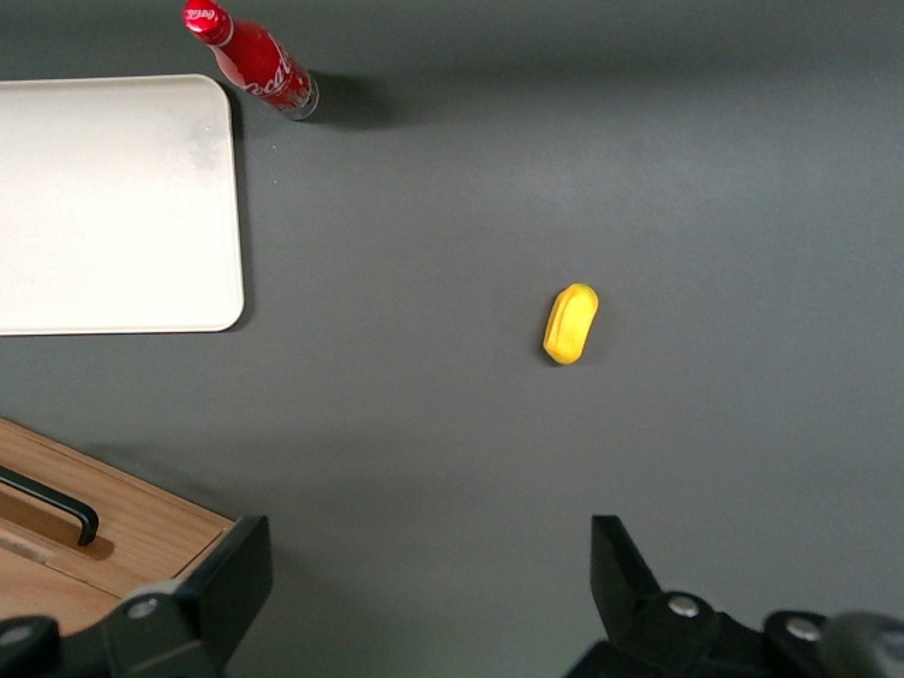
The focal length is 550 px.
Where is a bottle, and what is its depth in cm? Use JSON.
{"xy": [252, 60], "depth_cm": 43.2}
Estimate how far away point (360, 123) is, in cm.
56.4
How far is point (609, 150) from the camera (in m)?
0.561
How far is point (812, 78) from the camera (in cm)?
54.7
